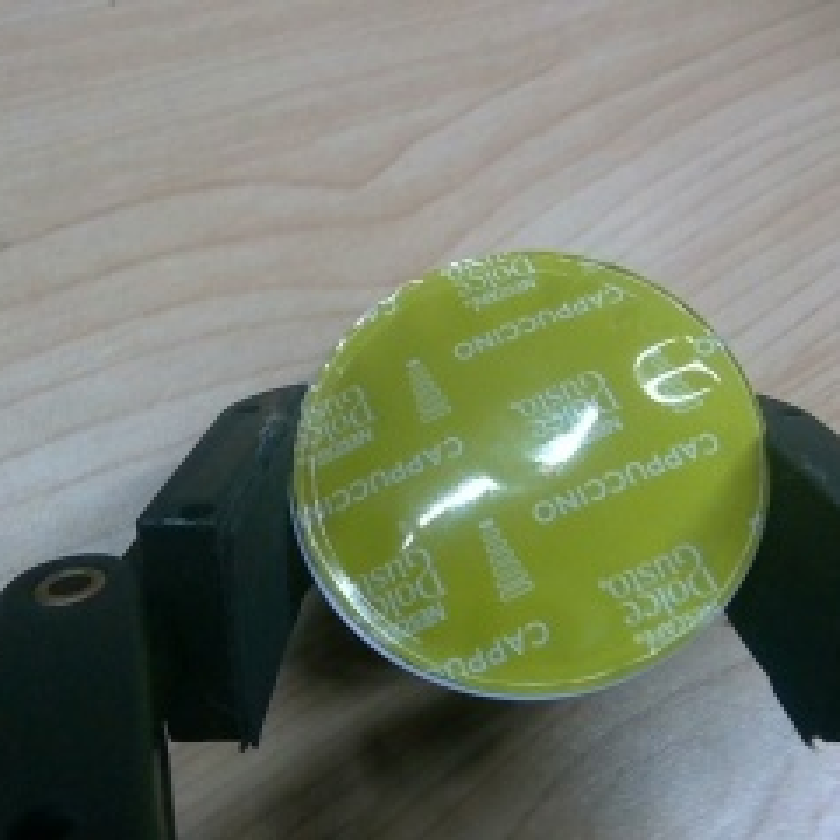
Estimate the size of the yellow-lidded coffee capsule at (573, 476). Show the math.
Real size ~ 4.8 cm
Endpoints: (295, 476), (764, 476)
Apparent size = 764 - 295 = 469 px
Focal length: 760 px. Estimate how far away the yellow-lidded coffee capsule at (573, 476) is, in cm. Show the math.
Depth = focal length * real size / apparent size = 760 * 4.8 / 469 = 7.8 cm
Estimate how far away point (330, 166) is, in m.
0.153
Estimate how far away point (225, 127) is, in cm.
15.5
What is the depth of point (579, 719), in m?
0.111
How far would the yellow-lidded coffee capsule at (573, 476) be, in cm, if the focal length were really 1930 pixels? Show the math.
Depth = focal length * real size / apparent size = 1930 * 4.8 / 469 = 19.8 cm
